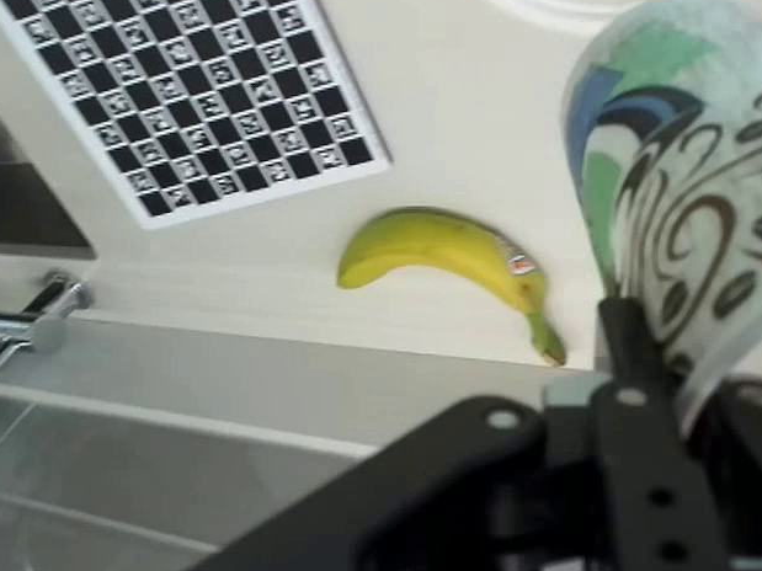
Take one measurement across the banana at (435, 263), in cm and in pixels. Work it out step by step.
Physical size: about 15.0 cm
Edges: (353, 234), (546, 303)
Size in pixels = sqrt((546 - 353)^2 + (303 - 234)^2) = 205 px
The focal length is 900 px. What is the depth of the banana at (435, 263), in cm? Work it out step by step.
Distance from the camera = focal length * physical size / size in pixels = 900 * 15.0 / 205 = 65.9 cm
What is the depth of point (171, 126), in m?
0.61
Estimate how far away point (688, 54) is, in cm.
17.9
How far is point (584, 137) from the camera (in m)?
0.20
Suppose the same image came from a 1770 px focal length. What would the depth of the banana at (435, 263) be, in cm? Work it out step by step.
Distance from the camera = focal length * physical size / size in pixels = 1770 * 15.0 / 205 = 129.5 cm
